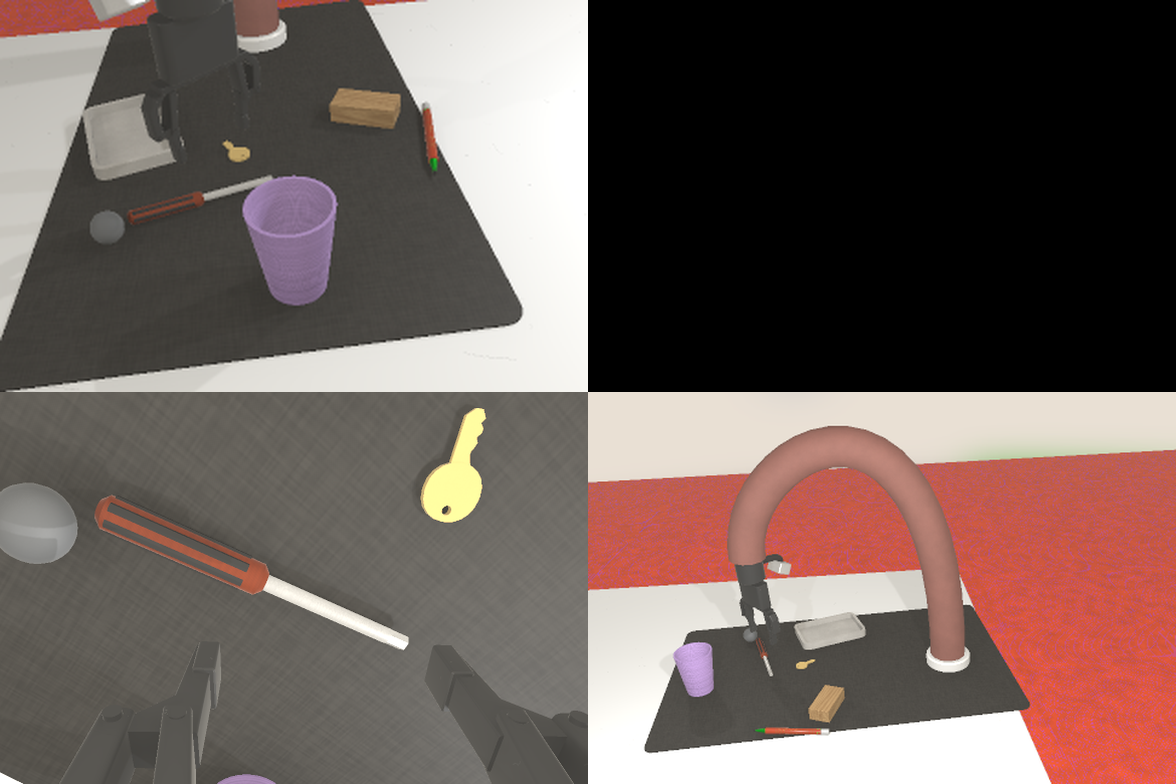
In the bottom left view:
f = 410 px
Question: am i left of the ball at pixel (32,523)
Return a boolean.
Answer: false

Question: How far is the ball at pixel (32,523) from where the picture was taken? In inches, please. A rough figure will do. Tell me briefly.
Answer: The camera sees the ball at pixel (32,523) at a depth of 6 inches.

